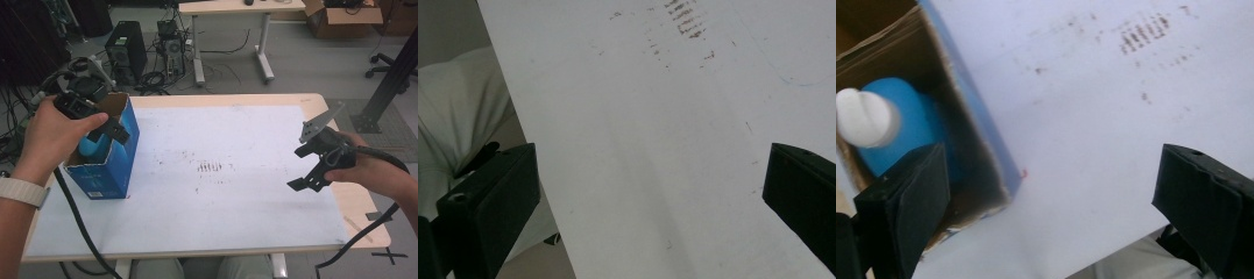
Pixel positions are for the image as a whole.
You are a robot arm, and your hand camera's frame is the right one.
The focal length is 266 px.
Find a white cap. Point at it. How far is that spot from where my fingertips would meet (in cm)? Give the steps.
Where the fingertips would meet: at (1049, 162), depth ~ 11.2 cm
White cap: at (864, 117), depth ~ 15.3 cm
Forward = object depth - fingertip depth = 15.3 - 11.2 = 4.1 cm
Right of the fingertips ~ -10.4 cm
Down from the fingertips ~ -2.4 cm
Straight-line distance = sqrt(forward**2 + right**2 + down**2) = sqrt(4.1**2 + (-10.4)**2 + (-2.4)**2) = 11.4 cm
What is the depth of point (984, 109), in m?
0.344
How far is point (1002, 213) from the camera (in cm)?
34.2
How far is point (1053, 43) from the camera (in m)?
0.348
